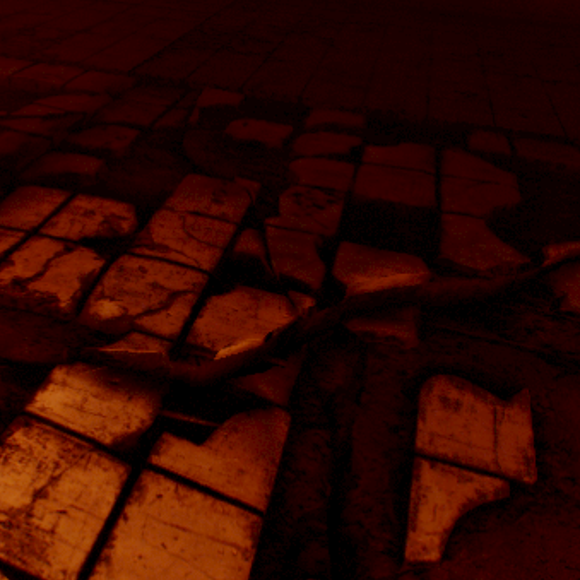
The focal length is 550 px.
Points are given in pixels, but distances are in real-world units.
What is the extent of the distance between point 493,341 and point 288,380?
1.21 metres

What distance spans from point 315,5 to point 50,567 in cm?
852

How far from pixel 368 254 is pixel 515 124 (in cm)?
267

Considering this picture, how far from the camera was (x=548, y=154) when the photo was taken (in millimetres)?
4670

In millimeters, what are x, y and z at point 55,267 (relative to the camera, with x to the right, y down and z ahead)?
(-1267, -119, 2797)

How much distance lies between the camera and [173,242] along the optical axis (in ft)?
10.3

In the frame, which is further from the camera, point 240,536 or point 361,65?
point 361,65

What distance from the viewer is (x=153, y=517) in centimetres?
198

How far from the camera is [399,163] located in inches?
168

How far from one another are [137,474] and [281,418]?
28.6 inches

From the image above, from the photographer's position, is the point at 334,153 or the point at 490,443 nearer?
the point at 490,443

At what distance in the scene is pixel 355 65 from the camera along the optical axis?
6097mm

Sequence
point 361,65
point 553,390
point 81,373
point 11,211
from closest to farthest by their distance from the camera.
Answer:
1. point 81,373
2. point 553,390
3. point 11,211
4. point 361,65

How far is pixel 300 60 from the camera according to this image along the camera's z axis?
6.07 m

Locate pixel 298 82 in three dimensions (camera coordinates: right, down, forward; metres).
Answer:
(0.04, -1.99, 5.46)

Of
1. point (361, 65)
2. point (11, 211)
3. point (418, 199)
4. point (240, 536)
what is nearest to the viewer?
point (240, 536)

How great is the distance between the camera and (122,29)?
647 cm

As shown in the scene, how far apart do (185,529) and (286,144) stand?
129 inches

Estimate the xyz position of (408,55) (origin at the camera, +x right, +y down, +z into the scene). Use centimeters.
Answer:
(128, -265, 661)

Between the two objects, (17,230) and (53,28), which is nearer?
(17,230)

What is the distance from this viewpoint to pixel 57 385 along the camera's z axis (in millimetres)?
2260

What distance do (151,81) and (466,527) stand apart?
461cm

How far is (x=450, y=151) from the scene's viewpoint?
4545mm
